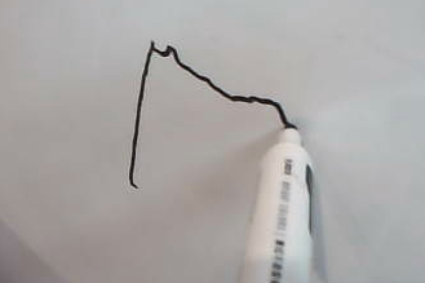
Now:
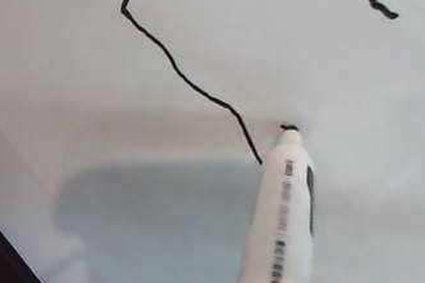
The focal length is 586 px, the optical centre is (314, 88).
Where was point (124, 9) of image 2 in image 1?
[132, 183]
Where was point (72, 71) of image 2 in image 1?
[113, 245]
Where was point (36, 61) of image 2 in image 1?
[88, 244]
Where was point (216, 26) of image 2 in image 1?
[194, 177]
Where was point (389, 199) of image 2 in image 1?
out of view
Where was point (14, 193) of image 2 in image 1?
out of view
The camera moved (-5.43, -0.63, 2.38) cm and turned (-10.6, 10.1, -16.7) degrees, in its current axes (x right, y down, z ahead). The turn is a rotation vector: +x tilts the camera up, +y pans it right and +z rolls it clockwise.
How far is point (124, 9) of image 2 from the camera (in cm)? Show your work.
Same point in image 1: (132, 183)
Lens distortion: small
Without the rotation = (132, 183) rotated by (10.6, -10.1, 16.7) degrees = (8, 2)
Shift in x = 8 - 124 = -116 px
Pixels from centre = 8 - 314 = -306 px
Depth = (focal length · move right - pixels from centre · move ahead) / shift = (586 · (-5.43) - (-306) · 2.38) / (-116) = (-3181.98 - (-728.28)) / (-116) = -2453.7 / (-116) = 21.2 cm
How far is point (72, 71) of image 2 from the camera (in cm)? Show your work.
Same point in image 1: (113, 245)
Lens distortion: small
Without the rotation = (113, 245) rotated by (10.6, -10.1, 16.7) degrees = (-28, 60)
Shift in x = -28 - 72 = -100 px
Pixels from centre = -28 - 314 = -342 px
Depth = (focal length · move right - pixels from centre · move ahead) / shift = (586 · (-5.43) - (-342) · 2.38) / (-100) = (-3181.98 - (-813.96)) / (-100) = -2368.02 / (-100) = 23.7 cm
